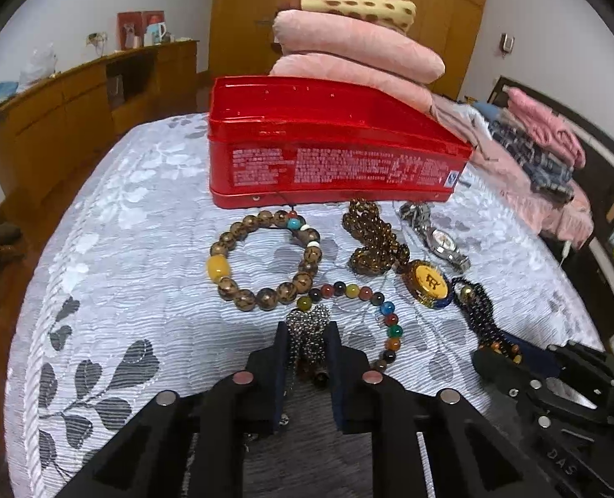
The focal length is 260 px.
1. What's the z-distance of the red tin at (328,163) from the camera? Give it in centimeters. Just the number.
18.0
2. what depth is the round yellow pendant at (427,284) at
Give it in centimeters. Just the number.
15.3
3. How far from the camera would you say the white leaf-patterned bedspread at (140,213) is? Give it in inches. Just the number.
6.7
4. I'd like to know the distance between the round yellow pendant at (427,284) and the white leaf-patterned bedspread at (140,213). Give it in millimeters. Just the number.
216
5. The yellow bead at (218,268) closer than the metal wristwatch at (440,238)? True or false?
true
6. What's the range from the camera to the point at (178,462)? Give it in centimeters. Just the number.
4.5
